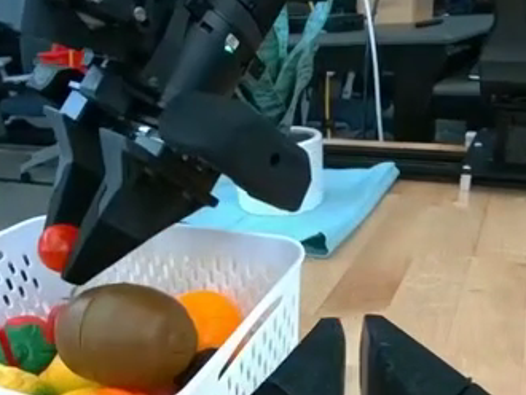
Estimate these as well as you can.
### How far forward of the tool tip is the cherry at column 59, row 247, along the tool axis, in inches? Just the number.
5.4

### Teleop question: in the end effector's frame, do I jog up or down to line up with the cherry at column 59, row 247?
down

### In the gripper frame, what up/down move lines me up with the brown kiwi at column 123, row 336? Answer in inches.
2.1 down

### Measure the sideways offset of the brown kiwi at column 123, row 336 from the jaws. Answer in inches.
3.5 left

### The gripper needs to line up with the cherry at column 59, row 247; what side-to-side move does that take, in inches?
5.1 left

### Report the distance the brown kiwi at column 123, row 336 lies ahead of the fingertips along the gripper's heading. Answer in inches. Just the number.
3.8

